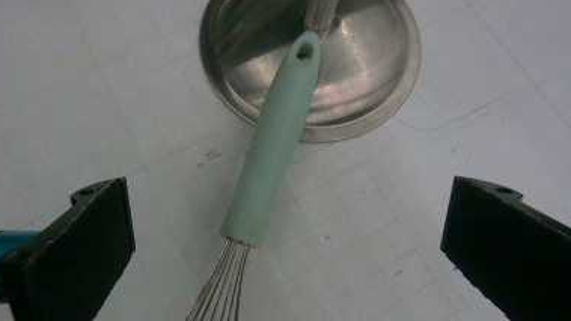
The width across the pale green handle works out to 2.1 cm.
